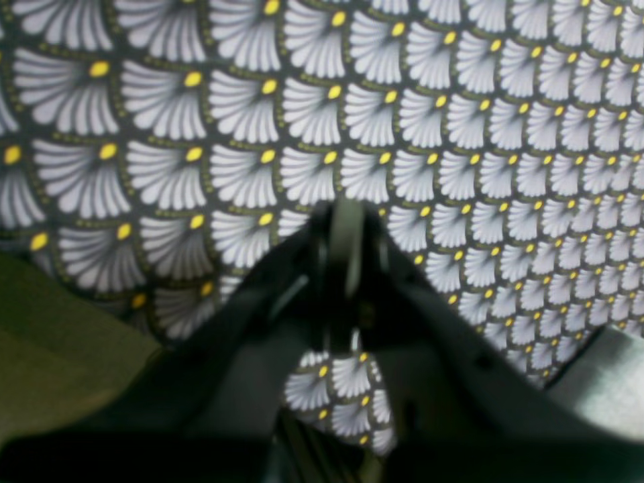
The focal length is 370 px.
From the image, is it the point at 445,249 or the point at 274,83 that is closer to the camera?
the point at 274,83

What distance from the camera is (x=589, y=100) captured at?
0.209 m

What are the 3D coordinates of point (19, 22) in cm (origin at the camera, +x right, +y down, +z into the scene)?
(-9.1, -6.6, 11.2)

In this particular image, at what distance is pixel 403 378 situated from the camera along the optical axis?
0.083 m

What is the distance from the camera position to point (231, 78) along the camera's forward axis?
0.138m

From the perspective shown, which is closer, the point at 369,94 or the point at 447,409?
the point at 447,409

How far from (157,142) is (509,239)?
19.5 centimetres

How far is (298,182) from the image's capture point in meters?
0.159

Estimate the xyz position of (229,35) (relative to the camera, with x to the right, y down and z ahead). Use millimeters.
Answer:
(-33, -74, 133)

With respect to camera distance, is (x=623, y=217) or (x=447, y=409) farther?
(x=623, y=217)

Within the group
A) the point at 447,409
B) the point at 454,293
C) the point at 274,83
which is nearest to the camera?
the point at 447,409

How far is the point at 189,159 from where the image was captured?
14.0cm

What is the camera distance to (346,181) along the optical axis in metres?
0.168

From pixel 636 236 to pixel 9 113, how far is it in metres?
0.372

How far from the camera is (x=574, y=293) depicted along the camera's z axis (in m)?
0.258

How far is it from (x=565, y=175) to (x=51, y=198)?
10.28 inches

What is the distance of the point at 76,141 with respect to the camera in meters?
0.126

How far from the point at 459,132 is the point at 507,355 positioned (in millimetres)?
161

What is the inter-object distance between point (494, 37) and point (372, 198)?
0.324 feet

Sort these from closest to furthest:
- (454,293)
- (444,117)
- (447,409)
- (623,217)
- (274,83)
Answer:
(447,409), (274,83), (444,117), (454,293), (623,217)

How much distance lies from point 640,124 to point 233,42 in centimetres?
26.3

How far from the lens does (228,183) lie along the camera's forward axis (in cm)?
14.8

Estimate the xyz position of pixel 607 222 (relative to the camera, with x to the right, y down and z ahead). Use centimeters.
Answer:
(20.2, -1.4, 24.9)
